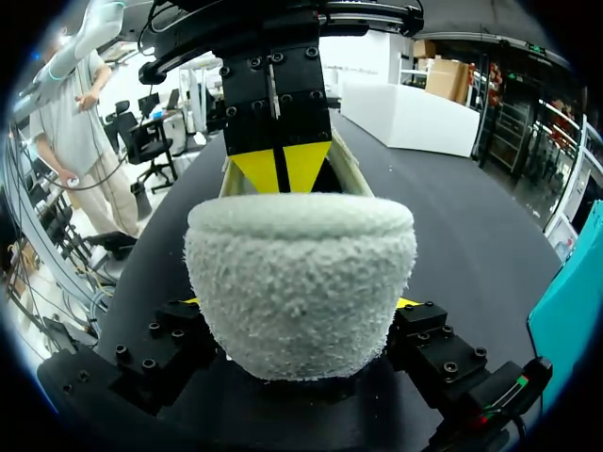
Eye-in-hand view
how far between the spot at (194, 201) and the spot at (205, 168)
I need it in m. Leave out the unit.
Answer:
0.106
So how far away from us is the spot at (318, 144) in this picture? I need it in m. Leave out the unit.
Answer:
0.080
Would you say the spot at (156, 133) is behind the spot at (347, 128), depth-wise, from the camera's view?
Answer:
Yes.
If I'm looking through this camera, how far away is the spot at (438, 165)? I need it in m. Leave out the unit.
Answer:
0.337
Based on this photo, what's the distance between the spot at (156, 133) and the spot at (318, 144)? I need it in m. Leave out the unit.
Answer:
2.538
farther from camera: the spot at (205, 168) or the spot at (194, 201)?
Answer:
spot at (205, 168)
